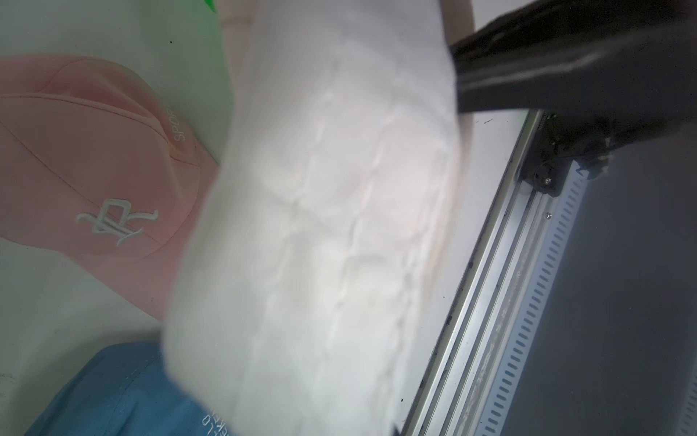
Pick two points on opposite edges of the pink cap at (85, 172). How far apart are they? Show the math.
Physical size ≈ 16.6 cm
Edge pixels: (56, 250), (126, 68)
Size in pixels = √((126 - 56)² + (250 - 68)²) = 195 px
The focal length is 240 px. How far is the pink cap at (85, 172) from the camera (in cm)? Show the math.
Distance from the camera = focal length · physical size / size in pixels = 240 · 16.6 / 195 = 20.4 cm
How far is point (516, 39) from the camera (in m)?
0.072
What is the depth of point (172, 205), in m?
0.233
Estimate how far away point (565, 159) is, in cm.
37.1
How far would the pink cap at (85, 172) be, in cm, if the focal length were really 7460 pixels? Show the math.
Distance from the camera = focal length · physical size / size in pixels = 7460 · 16.6 / 195 = 635.1 cm
